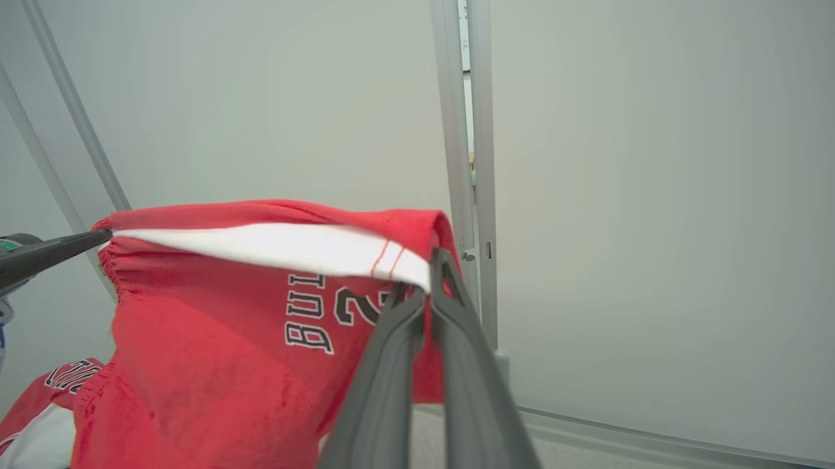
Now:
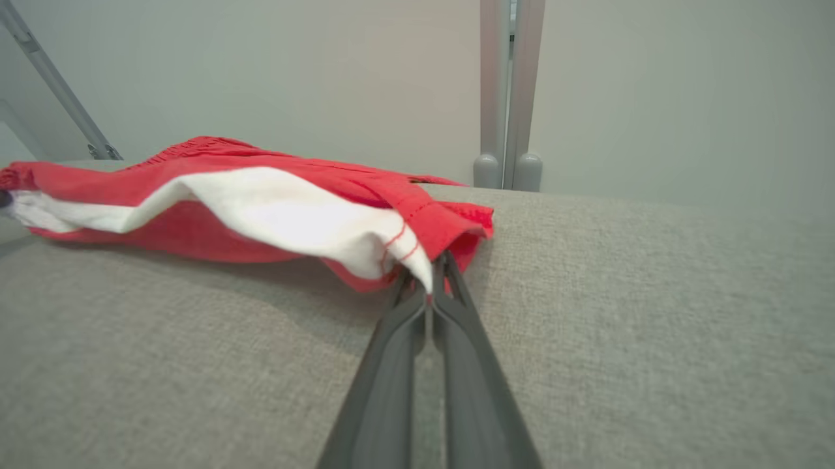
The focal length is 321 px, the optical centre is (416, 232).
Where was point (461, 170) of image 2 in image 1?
hidden
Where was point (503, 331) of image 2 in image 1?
out of view
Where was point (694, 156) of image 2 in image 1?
[601, 354]
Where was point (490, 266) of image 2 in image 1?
out of view
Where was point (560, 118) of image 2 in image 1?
[507, 323]
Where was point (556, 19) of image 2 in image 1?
[496, 271]
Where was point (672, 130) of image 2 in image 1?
[582, 337]
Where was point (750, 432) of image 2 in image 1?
out of view
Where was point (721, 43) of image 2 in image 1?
[598, 293]
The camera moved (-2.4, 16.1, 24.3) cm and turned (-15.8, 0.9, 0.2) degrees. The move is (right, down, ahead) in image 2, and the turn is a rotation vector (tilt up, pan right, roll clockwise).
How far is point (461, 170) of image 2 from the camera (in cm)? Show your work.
Same point in image 1: hidden, so can't triangulate
Depth by eye ≈ 53.7 cm
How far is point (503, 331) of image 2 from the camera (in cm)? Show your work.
Same point in image 1: out of view, so can't triangulate
Depth by eye ≈ 12.9 cm
